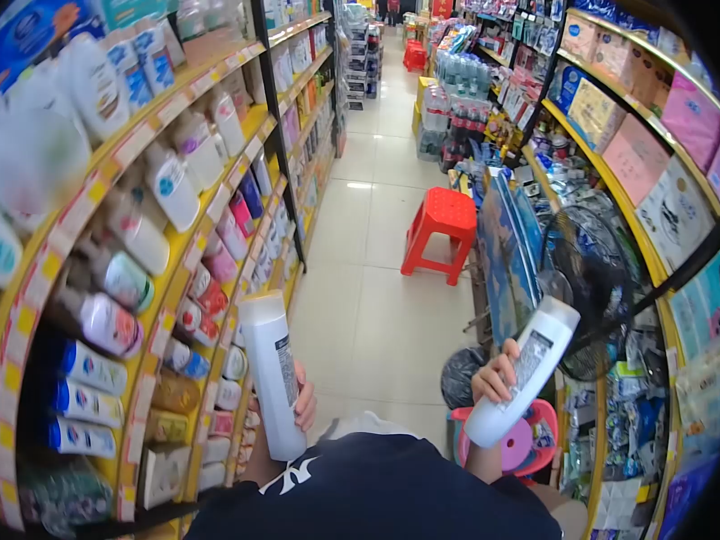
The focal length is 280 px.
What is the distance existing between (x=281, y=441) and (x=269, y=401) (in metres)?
0.060

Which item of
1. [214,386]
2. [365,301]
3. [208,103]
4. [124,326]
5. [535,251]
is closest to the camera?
[124,326]

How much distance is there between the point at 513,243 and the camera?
1.077 m

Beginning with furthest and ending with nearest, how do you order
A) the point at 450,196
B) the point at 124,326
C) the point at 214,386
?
the point at 450,196 > the point at 214,386 > the point at 124,326

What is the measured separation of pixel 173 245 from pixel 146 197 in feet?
0.416

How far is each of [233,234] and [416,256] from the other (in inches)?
44.07

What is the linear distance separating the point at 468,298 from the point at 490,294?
1.099 feet

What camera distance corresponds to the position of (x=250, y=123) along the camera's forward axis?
2.254ft

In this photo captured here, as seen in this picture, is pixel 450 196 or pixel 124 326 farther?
pixel 450 196

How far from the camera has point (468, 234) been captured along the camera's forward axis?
1302 millimetres

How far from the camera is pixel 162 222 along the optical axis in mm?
487

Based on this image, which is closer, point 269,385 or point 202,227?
point 269,385

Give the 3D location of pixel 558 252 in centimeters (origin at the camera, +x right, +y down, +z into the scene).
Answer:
(95.1, -8.8, 106.4)

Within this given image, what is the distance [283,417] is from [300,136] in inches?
48.49

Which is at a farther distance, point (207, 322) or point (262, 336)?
point (207, 322)

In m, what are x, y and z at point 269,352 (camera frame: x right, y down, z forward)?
(-0.089, 0.082, 0.255)

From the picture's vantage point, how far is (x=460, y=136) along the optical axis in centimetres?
196.4

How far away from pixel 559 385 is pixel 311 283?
1.452 metres

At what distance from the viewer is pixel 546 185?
1168mm

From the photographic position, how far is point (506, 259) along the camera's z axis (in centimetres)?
114.6

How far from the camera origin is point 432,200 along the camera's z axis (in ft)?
4.597

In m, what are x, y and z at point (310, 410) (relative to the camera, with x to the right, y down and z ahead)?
(-0.056, 0.169, 0.297)

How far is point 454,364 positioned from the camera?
137.5 cm
